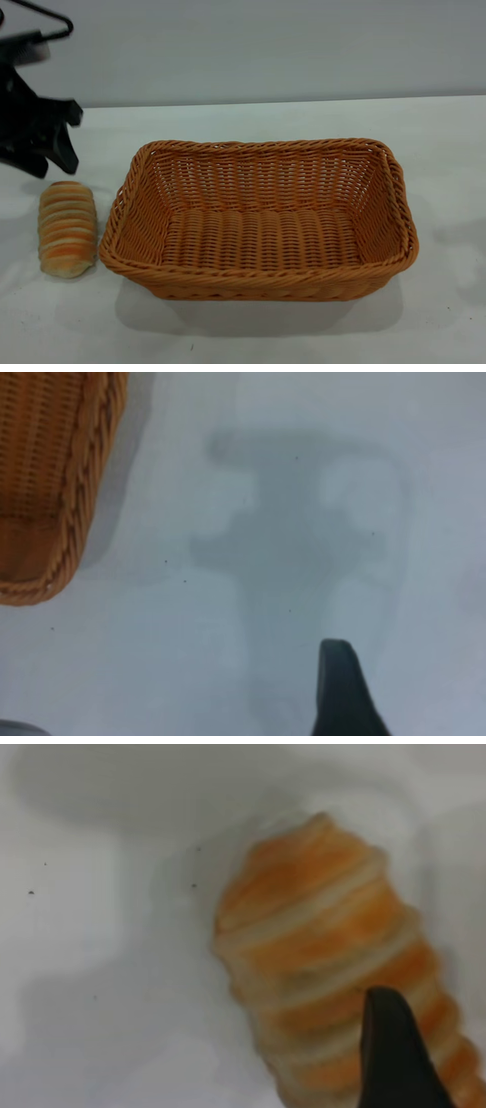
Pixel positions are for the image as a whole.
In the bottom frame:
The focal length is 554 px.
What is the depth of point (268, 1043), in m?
0.186
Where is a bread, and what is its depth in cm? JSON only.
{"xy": [331, 965], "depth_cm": 16.7}
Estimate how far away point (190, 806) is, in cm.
19.3
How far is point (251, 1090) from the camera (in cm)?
20.5
